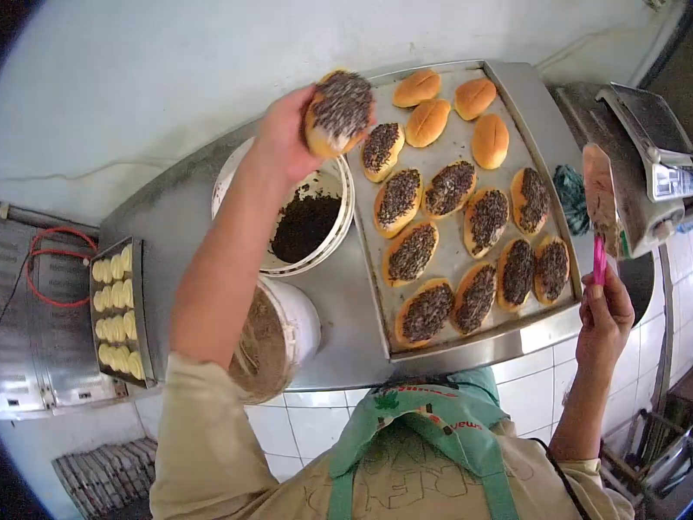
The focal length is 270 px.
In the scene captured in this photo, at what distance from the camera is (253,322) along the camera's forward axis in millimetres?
538

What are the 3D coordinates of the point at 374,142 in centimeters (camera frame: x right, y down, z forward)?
(5.3, -22.7, 47.9)

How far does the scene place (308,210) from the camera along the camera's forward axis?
0.53 meters

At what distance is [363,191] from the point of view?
51.8 cm

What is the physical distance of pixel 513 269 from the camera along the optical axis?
393mm

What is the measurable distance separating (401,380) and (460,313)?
0.558ft

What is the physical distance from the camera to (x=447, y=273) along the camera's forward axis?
460 mm

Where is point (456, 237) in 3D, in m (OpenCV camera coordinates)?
(0.200, -0.042, 0.457)

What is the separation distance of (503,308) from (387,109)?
1.592 ft

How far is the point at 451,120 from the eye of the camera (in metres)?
0.48

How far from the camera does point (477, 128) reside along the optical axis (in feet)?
1.45

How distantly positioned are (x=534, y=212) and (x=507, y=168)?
0.12 m

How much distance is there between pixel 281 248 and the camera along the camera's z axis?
0.53 meters

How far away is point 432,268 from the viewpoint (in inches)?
18.38

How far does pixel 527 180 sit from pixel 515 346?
0.32 metres

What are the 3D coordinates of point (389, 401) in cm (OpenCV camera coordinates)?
(6.3, 21.7, 36.6)

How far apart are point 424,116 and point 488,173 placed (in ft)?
0.57

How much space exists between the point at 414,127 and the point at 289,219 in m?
0.32
